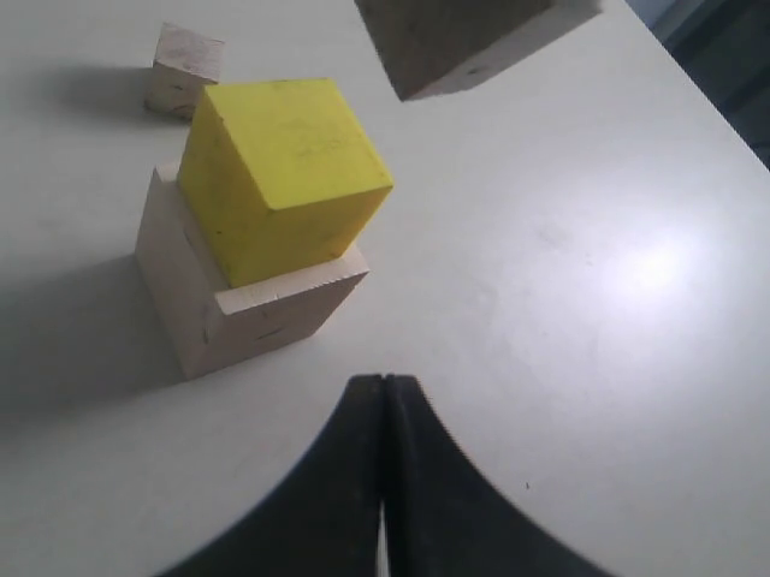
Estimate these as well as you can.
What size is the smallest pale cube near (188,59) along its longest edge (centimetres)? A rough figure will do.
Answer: 5 cm
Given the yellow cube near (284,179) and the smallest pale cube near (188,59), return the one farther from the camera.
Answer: the smallest pale cube
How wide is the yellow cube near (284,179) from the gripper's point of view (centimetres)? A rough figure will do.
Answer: 8 cm
